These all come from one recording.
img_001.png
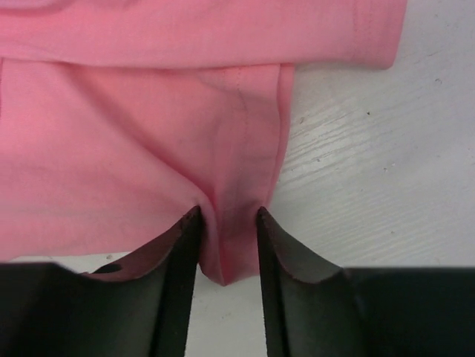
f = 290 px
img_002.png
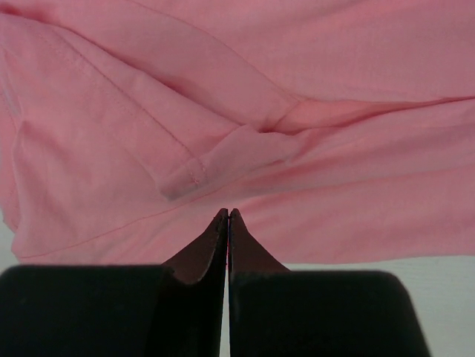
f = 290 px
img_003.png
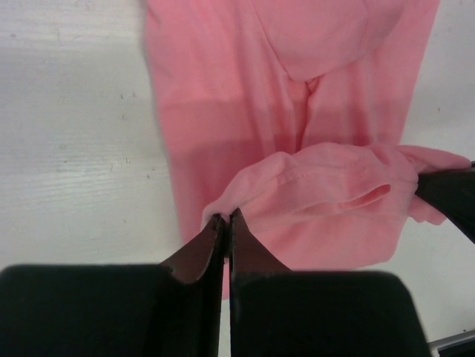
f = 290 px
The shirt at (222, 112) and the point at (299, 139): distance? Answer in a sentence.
The segment joining the shirt at (222, 112) and the point at (299, 139) has a length of 6.6 cm.

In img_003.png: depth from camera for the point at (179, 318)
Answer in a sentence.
As far as I can tell, the point at (179, 318) is 4.7 cm from the camera.

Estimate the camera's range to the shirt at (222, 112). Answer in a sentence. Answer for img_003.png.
From where the picture was taken, the shirt at (222, 112) is about 20.4 cm away.

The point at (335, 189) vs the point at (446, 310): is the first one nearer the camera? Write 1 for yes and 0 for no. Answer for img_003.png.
1

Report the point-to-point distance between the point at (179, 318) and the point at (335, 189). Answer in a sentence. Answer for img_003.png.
The 3D distance between the point at (179, 318) and the point at (335, 189) comes to 13.7 cm.

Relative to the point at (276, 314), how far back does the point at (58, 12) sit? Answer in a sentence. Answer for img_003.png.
Along the optical axis, the point at (58, 12) is offset behind the point at (276, 314) by 13.0 cm.

